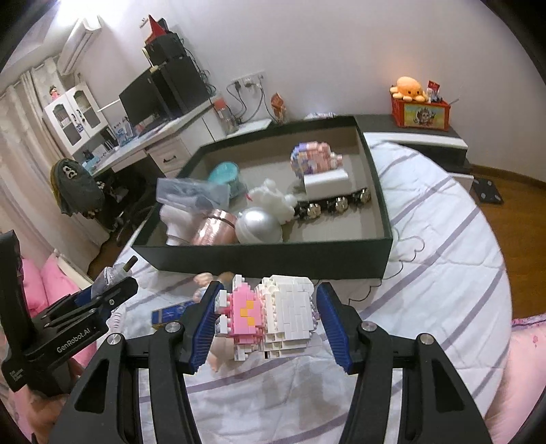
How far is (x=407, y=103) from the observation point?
0.731m

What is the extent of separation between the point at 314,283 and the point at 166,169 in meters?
1.275

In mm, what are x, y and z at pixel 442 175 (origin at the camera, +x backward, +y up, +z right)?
(-201, 79, 231)

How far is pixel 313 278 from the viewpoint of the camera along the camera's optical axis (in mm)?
180

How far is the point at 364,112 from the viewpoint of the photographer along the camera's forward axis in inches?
41.07

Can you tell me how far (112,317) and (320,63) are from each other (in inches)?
54.34

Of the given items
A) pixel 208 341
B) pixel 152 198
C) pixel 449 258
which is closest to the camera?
pixel 208 341

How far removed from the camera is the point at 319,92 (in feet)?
3.402

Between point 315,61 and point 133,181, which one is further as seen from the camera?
point 133,181

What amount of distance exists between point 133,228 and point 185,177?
176.0 centimetres

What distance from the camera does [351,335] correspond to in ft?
0.227

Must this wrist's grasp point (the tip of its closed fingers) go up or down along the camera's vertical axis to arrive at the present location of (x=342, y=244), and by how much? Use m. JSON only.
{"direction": "up", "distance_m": 0.030}

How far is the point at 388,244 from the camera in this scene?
0.126 metres

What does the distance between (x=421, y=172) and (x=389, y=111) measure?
1141 mm

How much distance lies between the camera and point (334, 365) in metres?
0.129

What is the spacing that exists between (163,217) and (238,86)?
129.6 centimetres

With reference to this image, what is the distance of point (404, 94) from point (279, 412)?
1231 mm

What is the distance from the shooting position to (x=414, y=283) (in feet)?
0.473

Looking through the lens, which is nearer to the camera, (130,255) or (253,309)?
(253,309)

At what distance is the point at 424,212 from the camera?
181 millimetres

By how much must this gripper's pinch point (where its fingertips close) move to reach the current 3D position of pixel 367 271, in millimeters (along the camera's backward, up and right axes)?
(-26, 6, 79)

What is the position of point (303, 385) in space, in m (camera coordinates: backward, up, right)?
(-0.126, -0.113, 0.026)

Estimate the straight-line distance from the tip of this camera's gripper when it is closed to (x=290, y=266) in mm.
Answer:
46

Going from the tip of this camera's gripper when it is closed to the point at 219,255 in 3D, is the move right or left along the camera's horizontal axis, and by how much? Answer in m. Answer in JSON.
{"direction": "left", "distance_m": 0.045}

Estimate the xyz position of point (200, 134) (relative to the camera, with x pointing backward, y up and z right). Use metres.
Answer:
(-1.094, 0.587, -0.405)

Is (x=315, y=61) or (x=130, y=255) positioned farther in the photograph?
(x=315, y=61)

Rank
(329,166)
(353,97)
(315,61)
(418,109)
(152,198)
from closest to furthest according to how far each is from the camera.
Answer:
(329,166) → (418,109) → (315,61) → (353,97) → (152,198)
